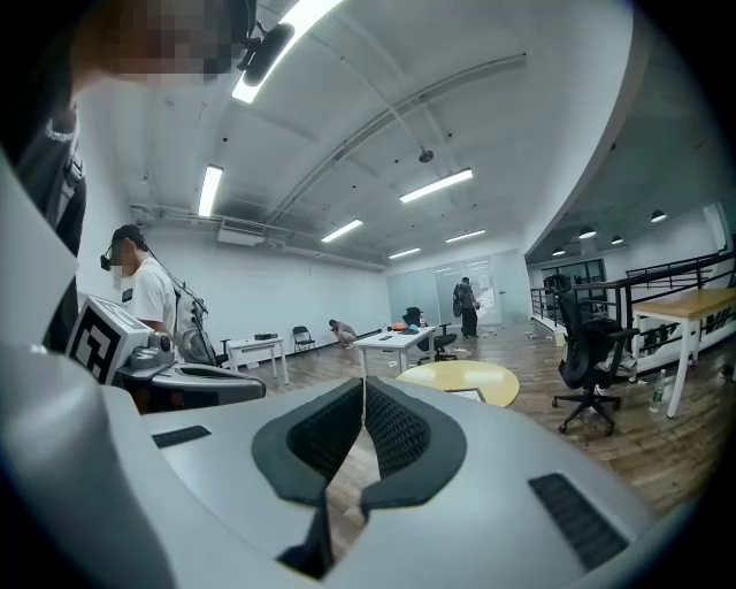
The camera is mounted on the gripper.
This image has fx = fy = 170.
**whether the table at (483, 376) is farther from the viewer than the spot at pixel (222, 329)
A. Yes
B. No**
B

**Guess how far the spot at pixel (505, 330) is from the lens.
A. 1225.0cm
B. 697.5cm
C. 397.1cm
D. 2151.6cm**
C

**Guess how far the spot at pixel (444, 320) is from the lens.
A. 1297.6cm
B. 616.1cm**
B

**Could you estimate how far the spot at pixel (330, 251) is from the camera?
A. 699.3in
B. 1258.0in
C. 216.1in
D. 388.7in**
C

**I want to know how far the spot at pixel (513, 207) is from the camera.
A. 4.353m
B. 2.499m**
A

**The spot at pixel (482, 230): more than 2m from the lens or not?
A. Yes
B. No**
A

